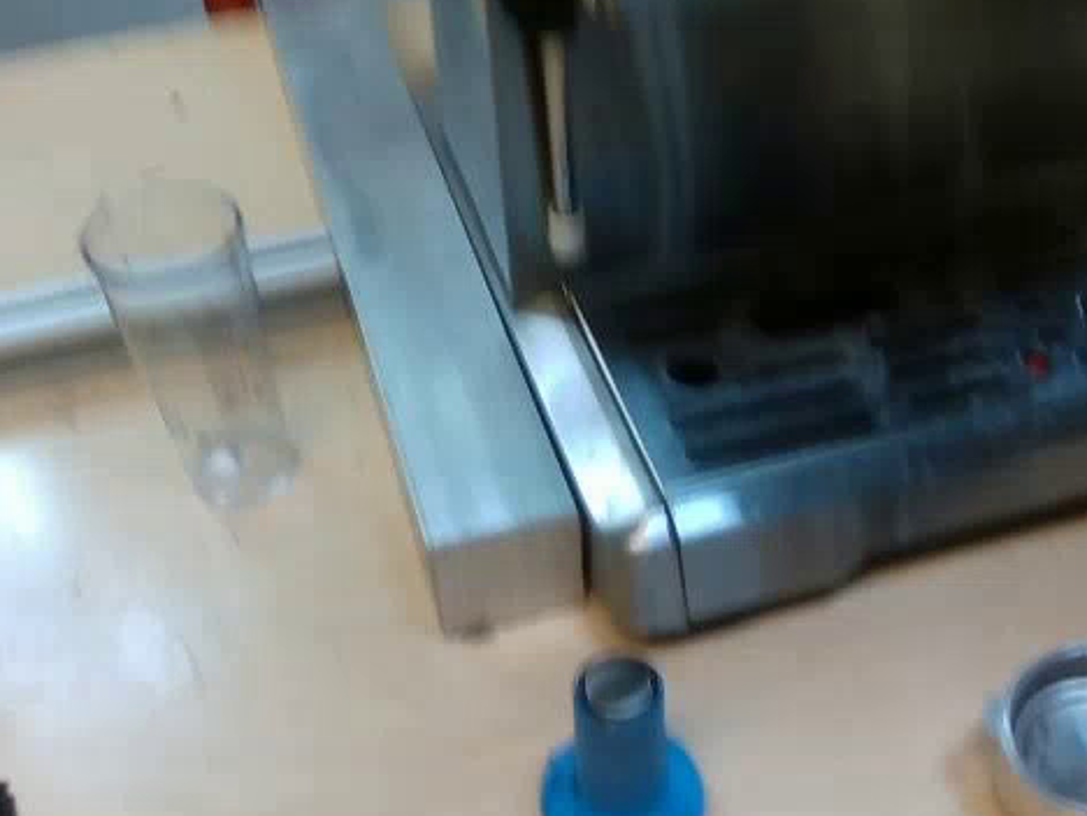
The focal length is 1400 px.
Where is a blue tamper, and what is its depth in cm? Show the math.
Location: (621, 791)
Opposite edges: (549, 766), (693, 766)
Apparent size = 693 - 549 = 144 px
Actual size ~ 4.4 cm
Distance from the camera = focal length * actual size / apparent size = 1400 * 4.4 / 144 = 42.8 cm
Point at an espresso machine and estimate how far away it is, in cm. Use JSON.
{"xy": [848, 263], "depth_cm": 52.1}
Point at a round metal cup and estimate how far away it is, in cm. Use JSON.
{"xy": [1085, 721], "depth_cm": 42.7}
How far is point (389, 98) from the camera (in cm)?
62.2
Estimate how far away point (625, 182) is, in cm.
49.4
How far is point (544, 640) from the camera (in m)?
0.486
